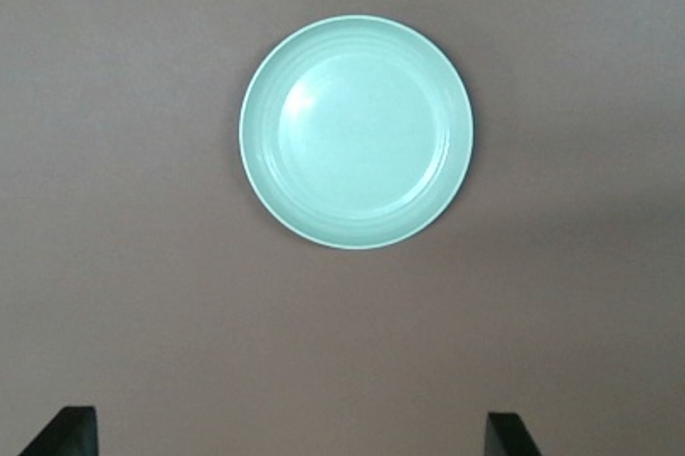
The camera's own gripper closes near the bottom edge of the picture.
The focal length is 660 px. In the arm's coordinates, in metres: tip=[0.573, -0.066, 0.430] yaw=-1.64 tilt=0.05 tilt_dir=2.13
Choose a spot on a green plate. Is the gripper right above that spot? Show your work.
Green plate: at (356, 112)
Where the gripper would land: (342, 210)
Error right in the image ~ 0.014 m
Error up in the image ~ 0.086 m
Image right, in the arm's axes = (cos(yaw), sin(yaw)) = (cos(-1.64), sin(-1.64)) = (-0.069, -0.998)
Image up, in the arm's axes = (-sin(yaw), cos(yaw)) = (0.998, -0.069)
Move = error right * image right + error up * image up = 0.014 * (-0.069, -0.998) + 0.086 * (0.998, -0.069) = (0.085, -0.020) m
New position = tip + move = (0.573, -0.066) + (0.085, -0.020) = (0.658, -0.086) m
Distance to move = sqrt(0.085**2 + (-0.020)**2) = 0.087 m
Lined up (within 0.02 m)? 0.087 >= 0.02, so no
